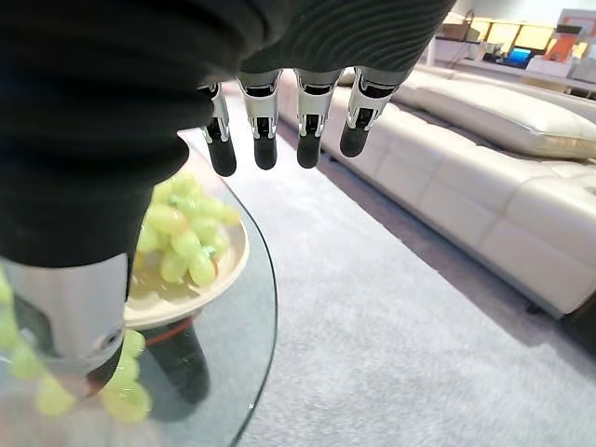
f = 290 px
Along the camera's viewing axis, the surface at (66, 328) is 3 inches out.
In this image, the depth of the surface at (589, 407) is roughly 28 inches.
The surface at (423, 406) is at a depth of 25 inches.
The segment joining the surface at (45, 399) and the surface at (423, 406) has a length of 27 inches.
